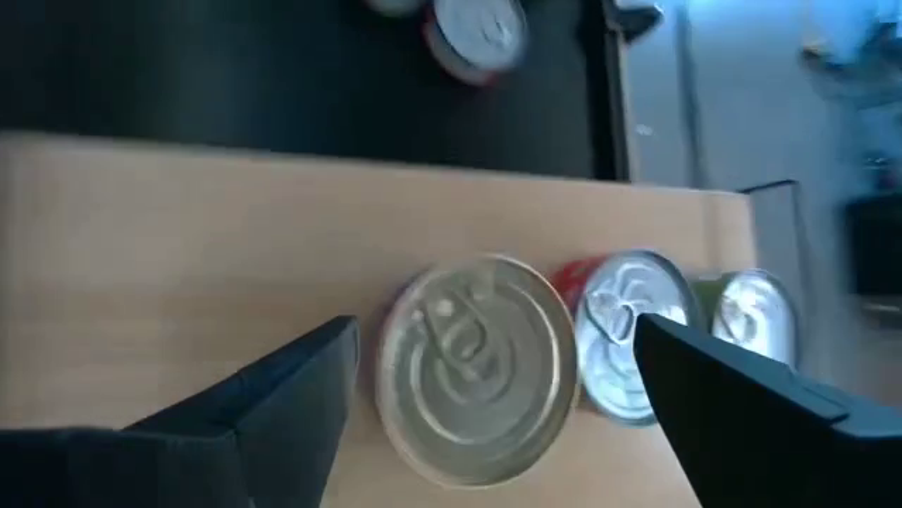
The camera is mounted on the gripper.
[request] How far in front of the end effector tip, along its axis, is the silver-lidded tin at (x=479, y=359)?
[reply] Roughly 56 mm.
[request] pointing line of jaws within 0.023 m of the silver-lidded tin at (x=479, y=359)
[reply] Nope
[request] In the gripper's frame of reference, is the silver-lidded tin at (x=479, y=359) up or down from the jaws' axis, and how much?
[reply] Down 45 mm.
